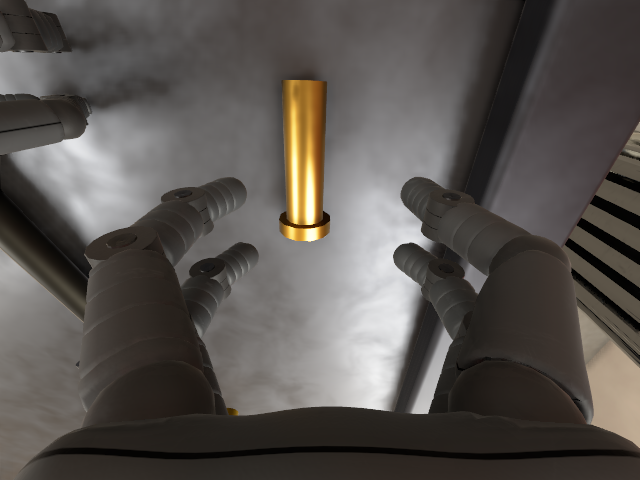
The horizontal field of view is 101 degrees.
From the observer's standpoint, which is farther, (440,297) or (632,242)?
(632,242)

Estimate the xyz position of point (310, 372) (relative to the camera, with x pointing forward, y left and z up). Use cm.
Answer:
(35.6, 1.3, -17.8)

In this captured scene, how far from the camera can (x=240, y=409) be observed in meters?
0.415

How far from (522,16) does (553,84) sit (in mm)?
43

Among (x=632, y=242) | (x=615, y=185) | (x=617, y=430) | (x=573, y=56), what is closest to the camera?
(x=573, y=56)

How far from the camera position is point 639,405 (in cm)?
137.7

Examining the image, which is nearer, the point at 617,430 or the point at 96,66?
the point at 96,66

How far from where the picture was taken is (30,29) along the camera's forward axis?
0.371ft

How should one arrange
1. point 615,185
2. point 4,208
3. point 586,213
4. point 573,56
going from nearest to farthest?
point 573,56, point 4,208, point 615,185, point 586,213

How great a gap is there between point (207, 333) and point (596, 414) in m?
2.395

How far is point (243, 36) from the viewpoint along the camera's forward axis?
16.0cm

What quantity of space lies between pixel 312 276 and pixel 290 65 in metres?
0.175

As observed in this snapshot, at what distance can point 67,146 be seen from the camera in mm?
197

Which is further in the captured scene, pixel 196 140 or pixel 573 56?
pixel 196 140

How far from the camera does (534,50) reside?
0.455ft

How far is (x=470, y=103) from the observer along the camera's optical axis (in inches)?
6.99

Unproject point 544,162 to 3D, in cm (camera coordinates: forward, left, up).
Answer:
(16.4, -13.9, 4.8)

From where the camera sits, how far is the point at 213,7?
15.2 cm

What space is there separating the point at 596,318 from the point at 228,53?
0.572 m

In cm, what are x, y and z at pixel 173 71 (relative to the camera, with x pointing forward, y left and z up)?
(17.0, 9.4, 10.8)

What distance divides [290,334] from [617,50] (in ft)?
1.083

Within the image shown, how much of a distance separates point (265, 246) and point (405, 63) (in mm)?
174

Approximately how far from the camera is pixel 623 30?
0.421 feet
